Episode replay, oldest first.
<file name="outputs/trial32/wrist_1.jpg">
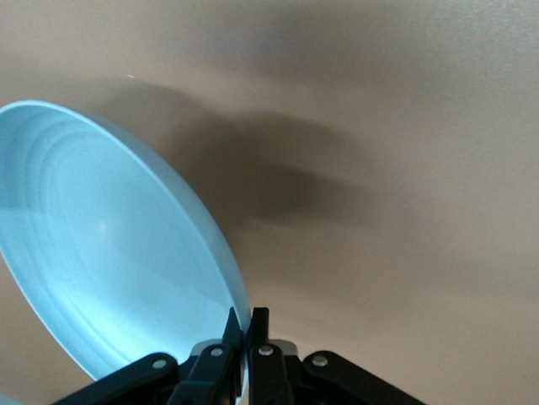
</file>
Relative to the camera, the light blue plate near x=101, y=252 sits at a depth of 18.4 centimeters.
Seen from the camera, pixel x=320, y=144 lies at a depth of 20.7 centimeters.
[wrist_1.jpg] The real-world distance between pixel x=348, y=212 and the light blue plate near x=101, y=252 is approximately 15.6 centimeters.
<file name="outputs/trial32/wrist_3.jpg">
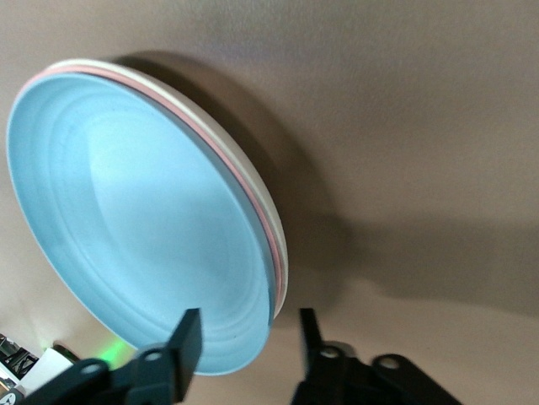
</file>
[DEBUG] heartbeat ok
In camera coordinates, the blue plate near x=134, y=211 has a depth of 22.3 centimeters.
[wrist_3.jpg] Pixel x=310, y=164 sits 16.1 centimeters from the camera.
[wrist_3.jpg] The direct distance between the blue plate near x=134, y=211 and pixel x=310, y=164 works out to 13.1 centimeters.
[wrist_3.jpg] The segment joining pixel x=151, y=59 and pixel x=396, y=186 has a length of 14.0 centimeters.
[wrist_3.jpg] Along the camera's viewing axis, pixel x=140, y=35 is 16.6 centimeters out.
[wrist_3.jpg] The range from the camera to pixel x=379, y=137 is 13.8 centimeters.
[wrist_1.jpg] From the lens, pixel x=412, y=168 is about 19.5 centimeters away.
